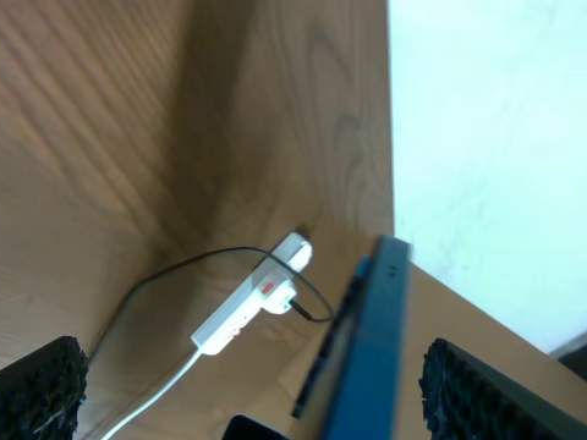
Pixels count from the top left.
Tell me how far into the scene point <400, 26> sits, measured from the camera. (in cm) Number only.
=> 45.1
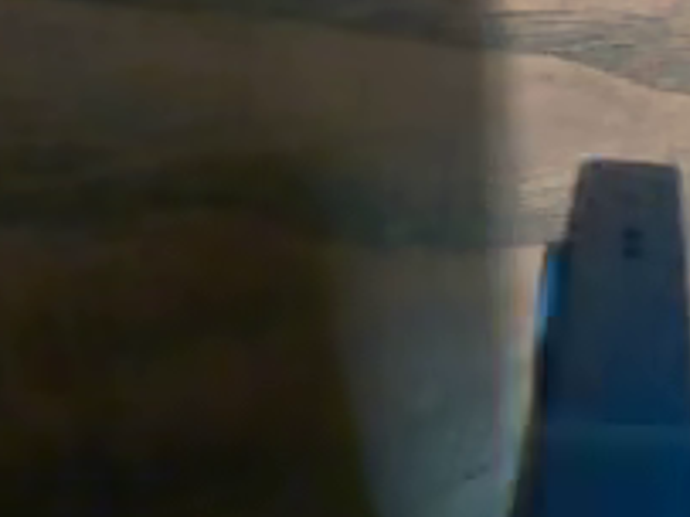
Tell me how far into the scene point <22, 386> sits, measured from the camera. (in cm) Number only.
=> 7.4
